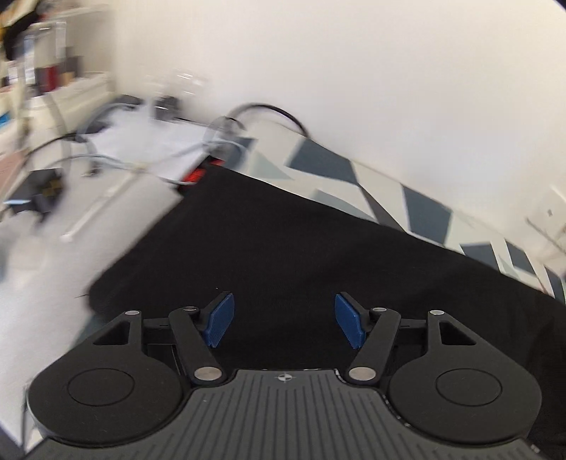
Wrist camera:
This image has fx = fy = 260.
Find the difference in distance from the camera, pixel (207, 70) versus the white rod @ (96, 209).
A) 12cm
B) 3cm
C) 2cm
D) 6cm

A

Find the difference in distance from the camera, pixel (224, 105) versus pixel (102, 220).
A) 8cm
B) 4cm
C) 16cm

C

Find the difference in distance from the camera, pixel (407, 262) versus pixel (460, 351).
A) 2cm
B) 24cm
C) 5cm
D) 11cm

B

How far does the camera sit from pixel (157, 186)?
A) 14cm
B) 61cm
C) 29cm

C

